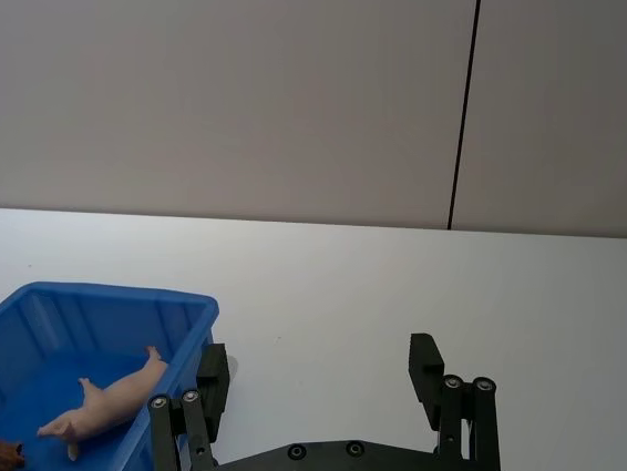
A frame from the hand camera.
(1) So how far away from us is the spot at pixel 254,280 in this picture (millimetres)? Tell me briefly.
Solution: The z-distance from the camera to the spot at pixel 254,280 is 480 mm.
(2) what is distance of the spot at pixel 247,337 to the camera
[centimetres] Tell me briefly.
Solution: From the viewpoint of this photo, the spot at pixel 247,337 is 40.6 cm away.
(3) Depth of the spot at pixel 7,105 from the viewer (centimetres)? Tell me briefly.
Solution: Seen from the camera, the spot at pixel 7,105 lies at a depth of 57.5 cm.
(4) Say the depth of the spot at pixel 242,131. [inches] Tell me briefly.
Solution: The spot at pixel 242,131 appears at a camera distance of 21.4 in.
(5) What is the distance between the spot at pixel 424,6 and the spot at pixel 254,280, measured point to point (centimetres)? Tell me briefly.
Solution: Straight-line distance, the spot at pixel 424,6 to the spot at pixel 254,280: 33.4 cm.
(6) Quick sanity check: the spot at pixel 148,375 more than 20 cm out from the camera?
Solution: yes
